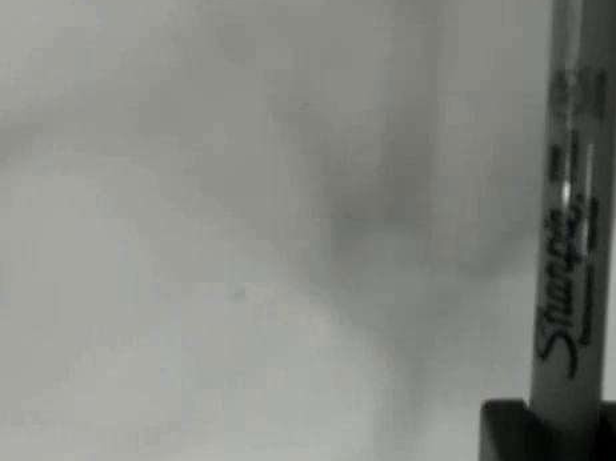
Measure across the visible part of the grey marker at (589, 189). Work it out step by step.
Physical size ~ 1.1 cm
Edges: (543, 187), (615, 191)
Apparent size = sqrt((615 - 543)**2 + (191 - 187)**2) = 72 px
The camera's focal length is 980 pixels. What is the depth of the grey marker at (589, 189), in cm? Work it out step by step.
Distance = focal length * physical size / apparent size = 980 * 1.1 / 72 = 15.0 cm
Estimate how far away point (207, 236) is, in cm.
23.3
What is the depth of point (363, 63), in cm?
21.6
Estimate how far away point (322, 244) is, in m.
0.233
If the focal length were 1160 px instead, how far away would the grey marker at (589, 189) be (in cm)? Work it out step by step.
Distance = focal length * physical size / apparent size = 1160 * 1.1 / 72 = 17.7 cm
